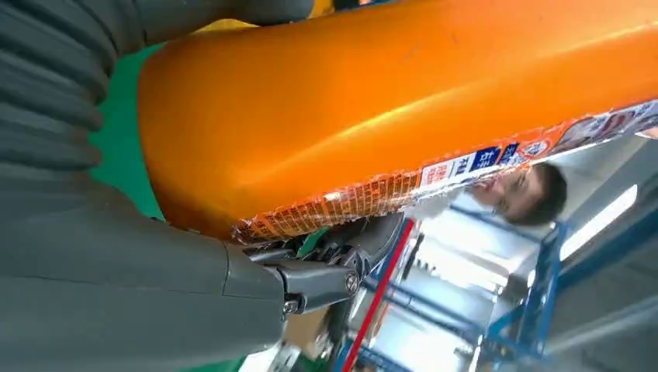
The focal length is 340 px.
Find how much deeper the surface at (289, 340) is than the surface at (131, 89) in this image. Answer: approx. 52.0 centimetres
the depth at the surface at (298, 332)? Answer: approx. 83.5 centimetres
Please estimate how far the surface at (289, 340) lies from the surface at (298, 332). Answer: approx. 3.2 centimetres
